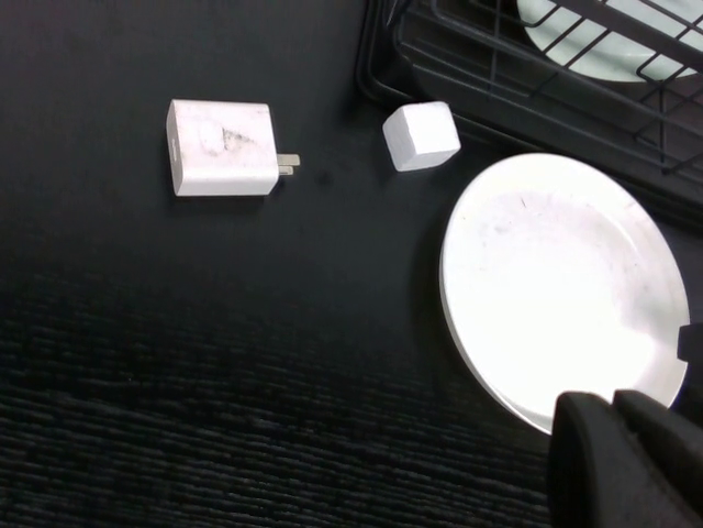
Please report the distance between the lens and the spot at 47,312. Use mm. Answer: 323 mm
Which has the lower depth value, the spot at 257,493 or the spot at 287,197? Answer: The spot at 257,493
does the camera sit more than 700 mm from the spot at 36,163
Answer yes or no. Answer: No
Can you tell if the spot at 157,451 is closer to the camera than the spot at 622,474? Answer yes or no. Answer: No
